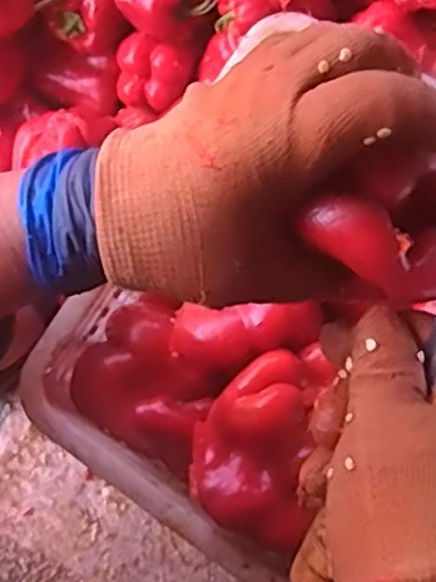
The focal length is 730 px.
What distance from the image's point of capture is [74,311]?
1.688 feet

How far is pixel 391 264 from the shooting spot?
0.886 feet

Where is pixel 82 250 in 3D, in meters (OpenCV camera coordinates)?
(-0.051, -0.016, 0.280)

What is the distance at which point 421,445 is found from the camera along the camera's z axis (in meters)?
0.257

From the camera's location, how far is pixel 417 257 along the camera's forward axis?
0.279 metres

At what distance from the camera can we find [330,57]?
26.0cm

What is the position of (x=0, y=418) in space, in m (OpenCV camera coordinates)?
(-0.229, 0.132, 0.800)

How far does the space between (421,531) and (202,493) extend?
0.815ft

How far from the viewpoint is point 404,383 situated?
27.7cm

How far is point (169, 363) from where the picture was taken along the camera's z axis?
1.732 feet

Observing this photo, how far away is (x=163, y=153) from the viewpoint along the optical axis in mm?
268

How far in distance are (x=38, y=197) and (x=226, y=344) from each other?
241 millimetres

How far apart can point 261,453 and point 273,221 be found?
0.245m

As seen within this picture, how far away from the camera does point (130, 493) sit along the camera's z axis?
19.66 inches

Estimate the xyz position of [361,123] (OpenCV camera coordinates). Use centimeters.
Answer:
(5.0, -5.8, 24.7)
